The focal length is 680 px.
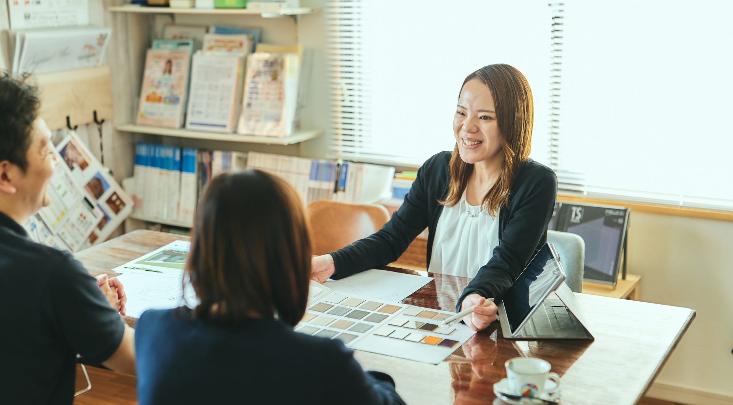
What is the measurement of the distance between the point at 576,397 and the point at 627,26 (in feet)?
6.59

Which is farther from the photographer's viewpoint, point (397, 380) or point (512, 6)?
point (512, 6)

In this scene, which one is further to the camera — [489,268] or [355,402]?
[489,268]

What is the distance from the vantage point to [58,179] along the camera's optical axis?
129 inches

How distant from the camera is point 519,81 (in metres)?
1.99

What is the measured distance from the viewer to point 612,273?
279 cm

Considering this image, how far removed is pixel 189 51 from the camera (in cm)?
361

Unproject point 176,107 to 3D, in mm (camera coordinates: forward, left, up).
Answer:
(3613, 1007, 502)

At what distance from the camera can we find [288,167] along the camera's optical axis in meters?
3.49

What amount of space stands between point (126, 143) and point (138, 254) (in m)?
1.77

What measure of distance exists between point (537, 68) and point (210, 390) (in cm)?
244

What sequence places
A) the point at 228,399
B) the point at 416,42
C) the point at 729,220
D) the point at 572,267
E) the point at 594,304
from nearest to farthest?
the point at 228,399
the point at 594,304
the point at 572,267
the point at 729,220
the point at 416,42

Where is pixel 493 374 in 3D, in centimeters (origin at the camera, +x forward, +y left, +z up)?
(137, -25, -34)

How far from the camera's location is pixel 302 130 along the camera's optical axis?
141 inches

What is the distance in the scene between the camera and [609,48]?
286 centimetres

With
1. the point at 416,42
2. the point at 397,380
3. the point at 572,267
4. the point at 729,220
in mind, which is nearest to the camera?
the point at 397,380

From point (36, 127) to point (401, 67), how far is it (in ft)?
7.58

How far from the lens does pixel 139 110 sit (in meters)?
3.71

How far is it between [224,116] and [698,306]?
239 centimetres

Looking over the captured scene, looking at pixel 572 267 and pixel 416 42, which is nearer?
pixel 572 267

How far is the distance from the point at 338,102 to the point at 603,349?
2.28m

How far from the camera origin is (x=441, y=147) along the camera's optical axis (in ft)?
10.9

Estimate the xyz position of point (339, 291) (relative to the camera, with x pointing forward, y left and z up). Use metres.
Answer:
(1.85, 0.07, -0.24)
